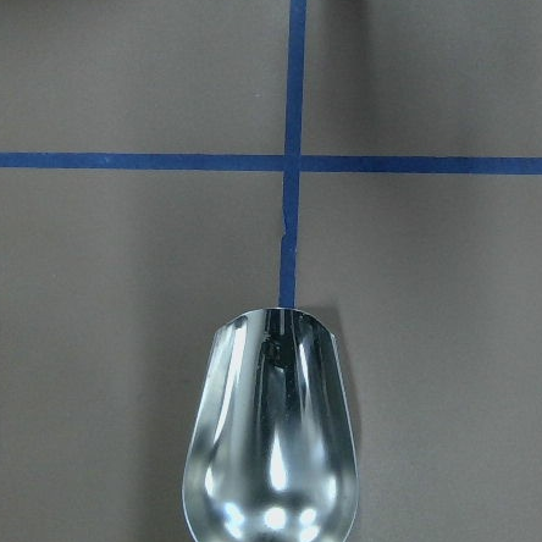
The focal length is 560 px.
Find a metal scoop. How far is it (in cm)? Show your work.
Location: (270, 482)
Endpoints: (193, 438), (352, 438)
Apparent span = 352 − 193 = 159 px
True span ≈ 9.2 cm
Depth = focal length × true span / apparent span = 560 × 9.2 / 159 = 32.4 cm
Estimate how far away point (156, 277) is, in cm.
36.2
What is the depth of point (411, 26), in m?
0.343
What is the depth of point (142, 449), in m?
0.363
